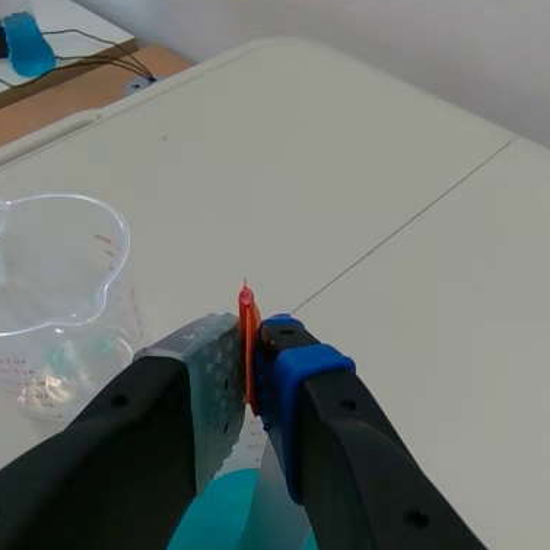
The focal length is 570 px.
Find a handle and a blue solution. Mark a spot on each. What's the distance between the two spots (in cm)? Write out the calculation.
Handle: pixel (75, 123), depth ≈ 47.8 cm
Blue solution: pixel (29, 51), depth ≈ 90.0 cm
Offset in the image plane ≈ 36.2 cm
Depth offset = 90.0 - 47.8 = 42.2 cm
Straight-line distance = √(offset in the image plane² + depth offset²) = √(36.2² + 42.2²) = 55.6 cm
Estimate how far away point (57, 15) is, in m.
1.042
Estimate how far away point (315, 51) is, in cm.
53.7
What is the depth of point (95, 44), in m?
0.973
